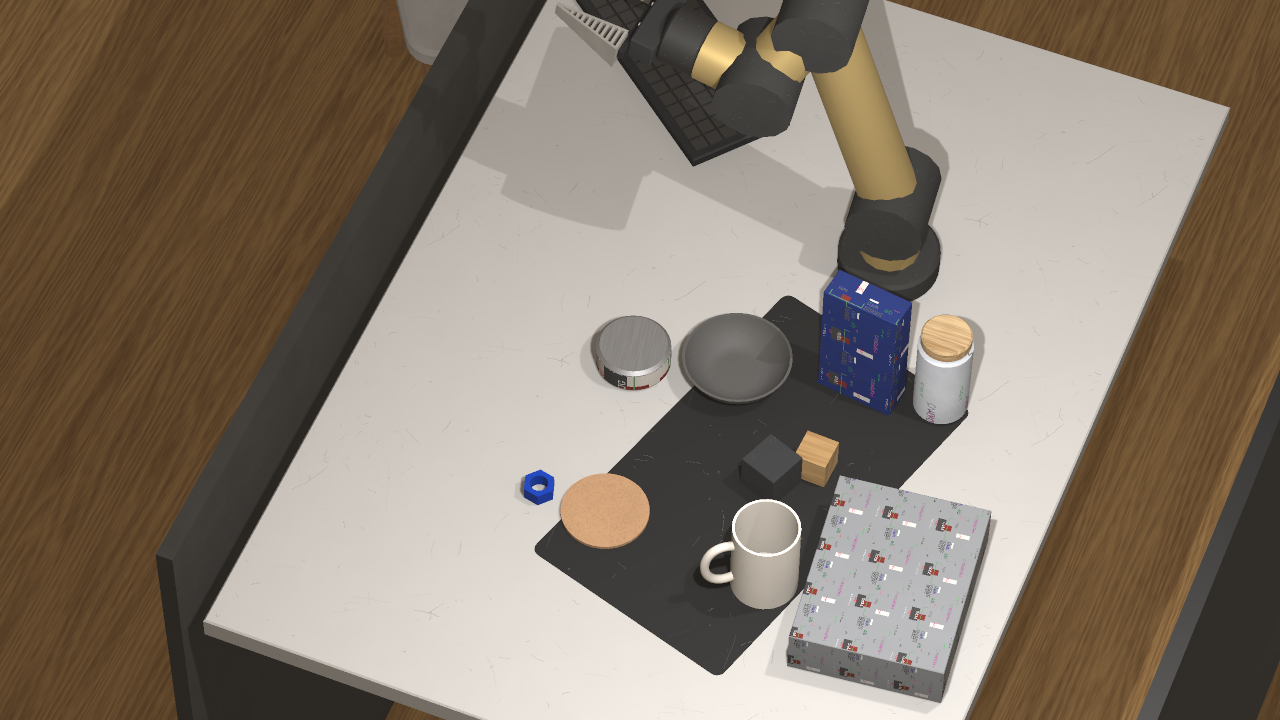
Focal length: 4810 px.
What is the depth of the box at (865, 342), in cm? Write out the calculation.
Real size ≈ 10.2 cm
Edge pixels: (821, 339), (908, 346)
Size in the image = √((908 - 821)² + (346 - 339)²) = 87 px
Depth = focal length · real size / size in the image = 4810 · 10.2 / 87 = 563.9 cm
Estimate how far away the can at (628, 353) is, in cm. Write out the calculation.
Real size ≈ 8.3 cm
Edge pixels: (596, 353), (670, 353)
Size in the image = 670 - 596 = 74 px
Depth = focal length · real size / size in the image = 4810 · 8.3 / 74 = 539.5 cm
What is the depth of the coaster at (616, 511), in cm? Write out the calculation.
Real size ≈ 9.7 cm
Edge pixels: (561, 511), (649, 511)
Size in the image = 649 - 561 = 88 px
Depth = focal length · real size / size in the image = 4810 · 9.7 / 88 = 530.2 cm
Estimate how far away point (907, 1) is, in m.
6.926
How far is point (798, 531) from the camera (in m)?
5.177
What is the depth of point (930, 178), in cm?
541.3
